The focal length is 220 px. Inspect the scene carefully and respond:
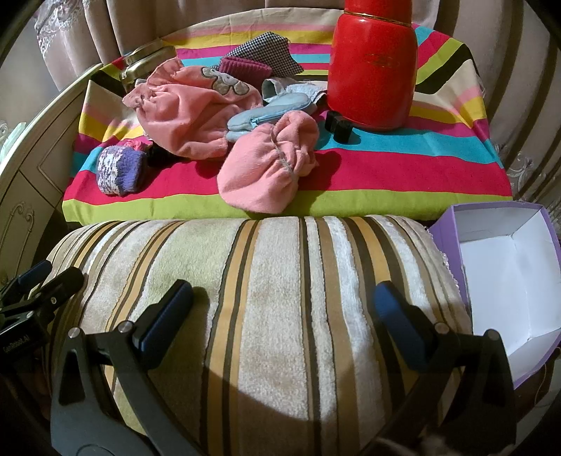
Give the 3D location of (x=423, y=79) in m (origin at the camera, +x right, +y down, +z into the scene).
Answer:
(0.341, -0.338, 0.360)

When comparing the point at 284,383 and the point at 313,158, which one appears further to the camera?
the point at 313,158

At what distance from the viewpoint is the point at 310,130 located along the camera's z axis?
8.05 inches

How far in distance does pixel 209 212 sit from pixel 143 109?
0.149 metres

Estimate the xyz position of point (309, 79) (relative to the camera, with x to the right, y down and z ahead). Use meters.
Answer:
(0.056, -0.301, 0.395)

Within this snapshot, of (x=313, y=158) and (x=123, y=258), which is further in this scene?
(x=313, y=158)

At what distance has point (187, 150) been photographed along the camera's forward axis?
216 millimetres

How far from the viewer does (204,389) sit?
0.064m

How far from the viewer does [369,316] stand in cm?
9.4

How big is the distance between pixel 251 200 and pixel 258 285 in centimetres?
8.7

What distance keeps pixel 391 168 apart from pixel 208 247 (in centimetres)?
22.6

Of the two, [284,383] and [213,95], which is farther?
[213,95]

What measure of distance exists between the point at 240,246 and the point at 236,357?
69 millimetres

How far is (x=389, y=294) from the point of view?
0.089 metres

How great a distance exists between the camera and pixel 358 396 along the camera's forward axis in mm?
61

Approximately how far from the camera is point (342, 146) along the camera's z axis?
0.262m

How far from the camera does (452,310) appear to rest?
93 millimetres

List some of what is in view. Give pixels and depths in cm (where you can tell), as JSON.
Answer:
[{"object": "blue pouch", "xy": [266, 116], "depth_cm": 20.9}, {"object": "pink mitt", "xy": [270, 168], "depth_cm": 18.1}, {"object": "purple mitten", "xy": [119, 168], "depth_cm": 23.7}, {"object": "pink garment", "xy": [189, 112], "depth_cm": 20.7}, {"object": "open purple box", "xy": [505, 276]}]
